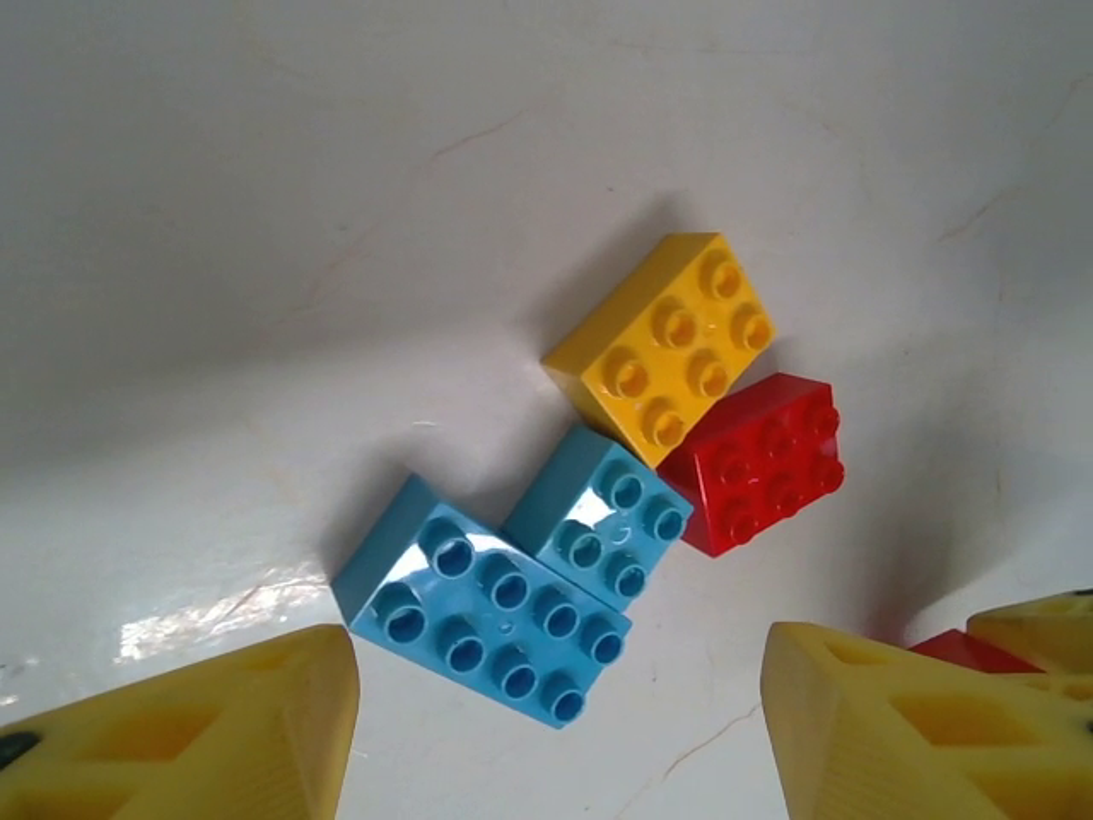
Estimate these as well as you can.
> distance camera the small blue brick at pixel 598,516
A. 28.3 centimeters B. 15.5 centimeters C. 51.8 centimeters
B.
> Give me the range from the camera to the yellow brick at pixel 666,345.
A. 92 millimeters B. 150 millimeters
B.
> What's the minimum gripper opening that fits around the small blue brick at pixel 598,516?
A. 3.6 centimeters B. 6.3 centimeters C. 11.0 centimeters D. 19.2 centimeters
A.
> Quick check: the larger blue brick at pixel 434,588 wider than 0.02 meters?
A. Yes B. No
A.
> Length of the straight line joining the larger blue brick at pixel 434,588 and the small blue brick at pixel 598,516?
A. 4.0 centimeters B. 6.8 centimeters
A.
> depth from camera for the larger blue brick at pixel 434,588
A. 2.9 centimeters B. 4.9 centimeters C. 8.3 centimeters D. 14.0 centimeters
D.
